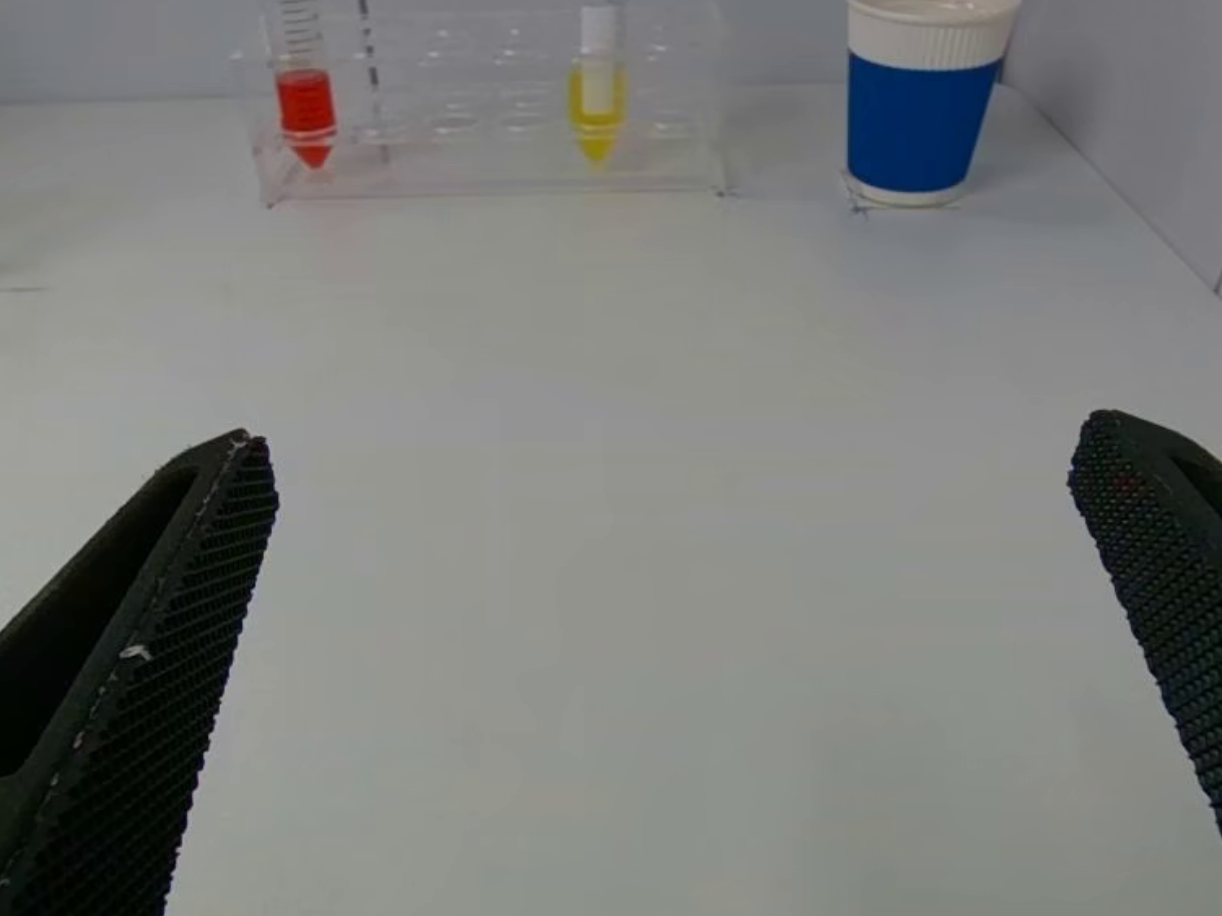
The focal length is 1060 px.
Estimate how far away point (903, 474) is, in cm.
35.1
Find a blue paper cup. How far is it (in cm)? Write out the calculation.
Pixel: (928, 31)
Edge pixels: (849, 89), (992, 91)
Size in the image = √((992 − 849)² + (91 − 89)²) = 143 px
True size ≈ 6.4 cm
Distance from the camera = focal length × true size / size in the image = 1060 × 6.4 / 143 = 47.4 cm
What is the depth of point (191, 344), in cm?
43.1
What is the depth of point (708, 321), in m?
0.433
